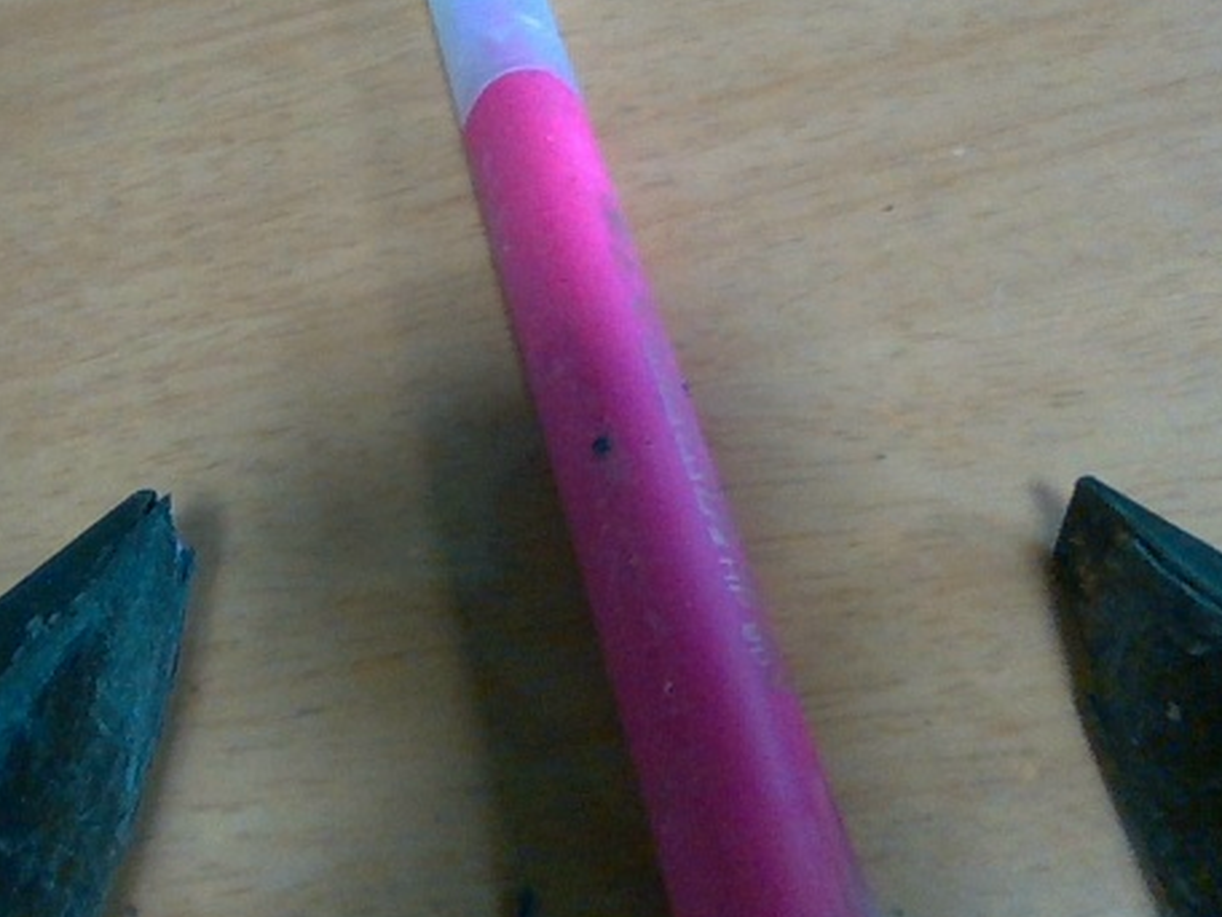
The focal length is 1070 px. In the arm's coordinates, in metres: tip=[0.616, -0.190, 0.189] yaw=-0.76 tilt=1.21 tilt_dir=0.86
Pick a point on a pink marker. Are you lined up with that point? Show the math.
Pink marker: pixel (757, 859)
Where the gripper would land if it went straight down: (596, 548)
Offset right in the picture ≈ 0.011 m
Offset up in the picture ≈ -0.027 m
Picture right, in the arm's axes = (cos(yaw), sin(yaw)) = (cos(-0.76), sin(-0.76)) = (0.725, -0.689)
Picture up, in the arm's axes = (-sin(yaw), cos(yaw)) = (0.689, 0.725)
Move = offset right · picture right + offset up · picture up = 0.011 · (0.725, -0.689) + (-0.027) · (0.689, 0.725) = (-0.011, -0.027) m
New position = tip + move = (0.616, -0.190) + (-0.011, -0.027) = (0.605, -0.217) m
Distance to move = √((-0.011)² + (-0.027)²) = 0.029 m
Lined up (within 0.02 m)? 0.029 ≥ 0.02, so no
